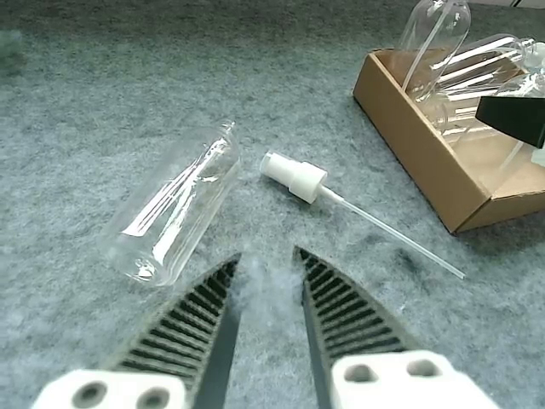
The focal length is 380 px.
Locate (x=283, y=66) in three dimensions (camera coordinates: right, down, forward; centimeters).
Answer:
(0.9, -12.4, 34.6)

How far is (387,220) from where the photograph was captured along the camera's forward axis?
0.849ft

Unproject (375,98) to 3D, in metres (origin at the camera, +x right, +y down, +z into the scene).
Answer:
(0.082, -0.085, 0.310)

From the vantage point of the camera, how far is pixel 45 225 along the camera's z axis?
20.5 cm

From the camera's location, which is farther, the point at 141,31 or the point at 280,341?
the point at 141,31

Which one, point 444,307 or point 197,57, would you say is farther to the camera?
point 197,57

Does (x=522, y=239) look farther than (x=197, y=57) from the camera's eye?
No

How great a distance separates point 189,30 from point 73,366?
0.293 metres

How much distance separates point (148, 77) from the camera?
0.978ft

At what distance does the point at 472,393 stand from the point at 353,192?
7.99 inches

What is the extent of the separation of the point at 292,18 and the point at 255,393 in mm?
362

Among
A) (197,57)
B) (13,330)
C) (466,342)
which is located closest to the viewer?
(13,330)

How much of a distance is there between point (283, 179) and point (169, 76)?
13.5 cm

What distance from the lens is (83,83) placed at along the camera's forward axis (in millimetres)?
278

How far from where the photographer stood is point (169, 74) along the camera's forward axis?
30.5 cm

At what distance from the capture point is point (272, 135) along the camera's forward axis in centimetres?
28.7

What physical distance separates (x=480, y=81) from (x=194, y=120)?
0.861ft

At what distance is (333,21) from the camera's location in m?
0.418

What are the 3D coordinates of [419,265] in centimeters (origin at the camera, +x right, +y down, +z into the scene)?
(9.2, 3.8, 24.1)

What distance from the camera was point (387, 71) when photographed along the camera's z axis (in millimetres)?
314

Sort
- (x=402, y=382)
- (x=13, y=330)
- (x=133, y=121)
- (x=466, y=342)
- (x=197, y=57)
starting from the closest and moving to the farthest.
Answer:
(x=402, y=382) < (x=13, y=330) < (x=466, y=342) < (x=133, y=121) < (x=197, y=57)

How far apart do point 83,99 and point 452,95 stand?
1.016 ft

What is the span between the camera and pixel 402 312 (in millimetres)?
219
